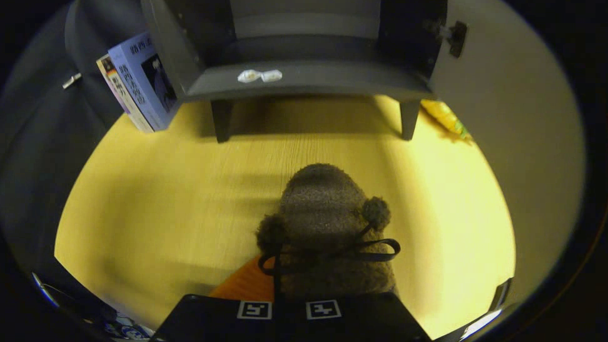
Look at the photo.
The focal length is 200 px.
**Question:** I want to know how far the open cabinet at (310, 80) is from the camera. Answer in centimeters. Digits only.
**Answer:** 22.2

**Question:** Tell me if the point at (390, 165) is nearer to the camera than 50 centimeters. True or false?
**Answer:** true

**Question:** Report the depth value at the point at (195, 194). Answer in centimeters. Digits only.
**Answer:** 26.8

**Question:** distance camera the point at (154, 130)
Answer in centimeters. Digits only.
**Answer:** 35.2

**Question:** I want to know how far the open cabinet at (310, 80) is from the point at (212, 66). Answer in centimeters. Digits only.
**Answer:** 17.6

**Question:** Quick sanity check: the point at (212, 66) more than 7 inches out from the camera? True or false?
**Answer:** true

